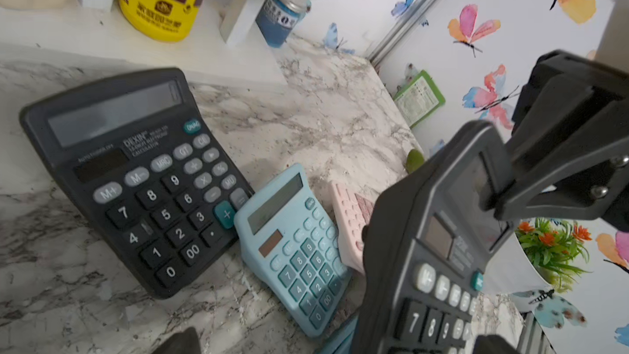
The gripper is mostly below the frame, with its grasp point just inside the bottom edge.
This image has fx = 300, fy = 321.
The lateral shift required before the jaws line up with the black calculator at (137, 161) is 0.148 metres left.
Horizontally, the keys-up blue calculator at (284, 226) is offset from the gripper to the left.
Taken left-right from the claw, the pink calculator at (352, 206) is located 0.024 metres right.
The along-axis distance from the fingertips to the pink calculator at (352, 206) works out to 0.277 metres.
Along where the gripper points, the separation between its tips and the keys-up blue calculator at (284, 226) is 0.198 metres.
To be level with the black calculator at (137, 161), the gripper must still advance 0.142 metres.
